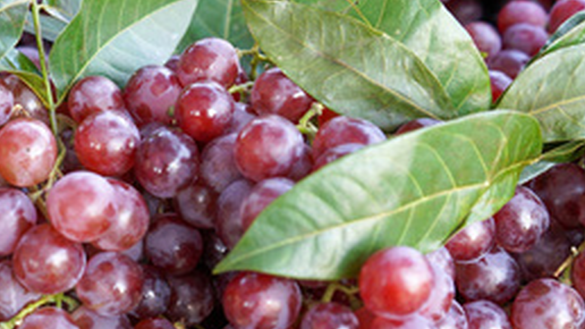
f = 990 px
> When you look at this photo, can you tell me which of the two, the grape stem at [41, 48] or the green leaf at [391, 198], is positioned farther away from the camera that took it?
The grape stem lies farther out.
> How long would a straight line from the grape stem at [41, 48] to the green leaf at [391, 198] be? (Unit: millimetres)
Just about 109 millimetres.
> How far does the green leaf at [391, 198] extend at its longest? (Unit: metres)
It's 0.085 metres long.
